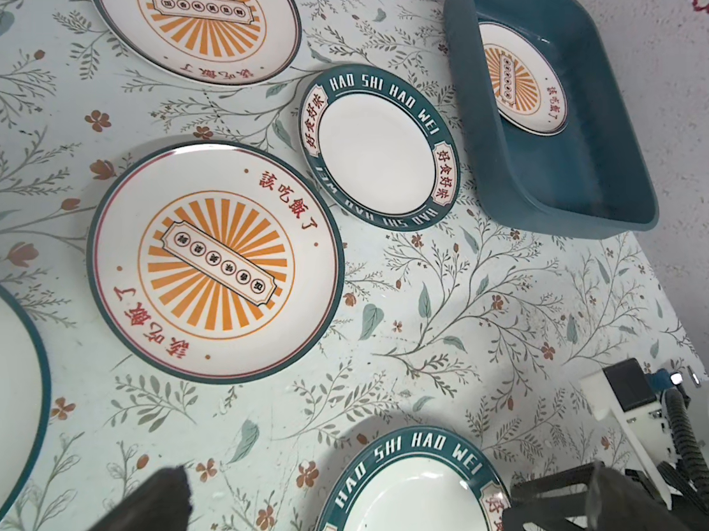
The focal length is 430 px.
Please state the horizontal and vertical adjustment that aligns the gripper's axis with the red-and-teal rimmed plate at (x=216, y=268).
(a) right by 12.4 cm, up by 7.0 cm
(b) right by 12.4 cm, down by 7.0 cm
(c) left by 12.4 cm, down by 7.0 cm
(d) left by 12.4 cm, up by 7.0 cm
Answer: c
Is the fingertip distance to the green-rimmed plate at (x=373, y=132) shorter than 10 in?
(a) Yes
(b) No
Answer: b
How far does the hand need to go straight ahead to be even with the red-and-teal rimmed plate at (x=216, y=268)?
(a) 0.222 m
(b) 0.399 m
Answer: a
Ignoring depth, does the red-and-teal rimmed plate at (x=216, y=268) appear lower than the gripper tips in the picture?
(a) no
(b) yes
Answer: a
